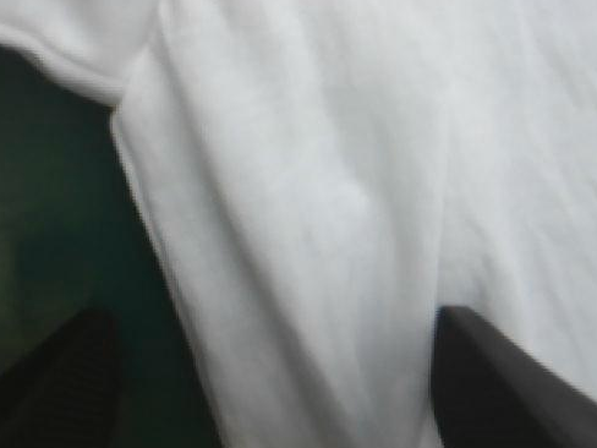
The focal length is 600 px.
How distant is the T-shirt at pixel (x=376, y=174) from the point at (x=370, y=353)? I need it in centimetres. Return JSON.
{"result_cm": 3.5}
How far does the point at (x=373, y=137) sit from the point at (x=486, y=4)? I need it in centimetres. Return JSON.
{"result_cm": 3.0}
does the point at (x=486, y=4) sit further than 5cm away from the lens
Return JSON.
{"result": true}
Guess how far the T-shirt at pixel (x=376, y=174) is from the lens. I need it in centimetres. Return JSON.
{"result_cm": 11.3}
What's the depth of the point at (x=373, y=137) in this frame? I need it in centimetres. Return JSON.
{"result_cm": 11.1}
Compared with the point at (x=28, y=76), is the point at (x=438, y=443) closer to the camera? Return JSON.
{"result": false}
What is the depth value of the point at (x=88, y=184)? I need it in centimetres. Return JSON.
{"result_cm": 10.8}
